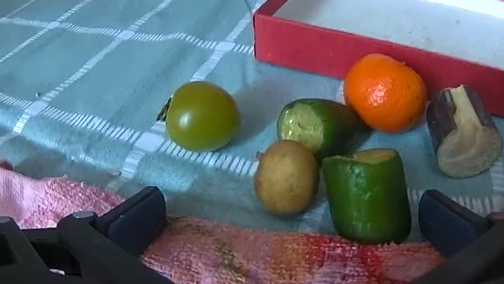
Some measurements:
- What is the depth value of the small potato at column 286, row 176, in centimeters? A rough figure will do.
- ~14 centimeters
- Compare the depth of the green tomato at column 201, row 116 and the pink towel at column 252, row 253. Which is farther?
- the green tomato
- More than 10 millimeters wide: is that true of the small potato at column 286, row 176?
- yep
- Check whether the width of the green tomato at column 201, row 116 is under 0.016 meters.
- nope
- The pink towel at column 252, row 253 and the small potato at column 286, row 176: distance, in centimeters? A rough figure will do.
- ~3 centimeters
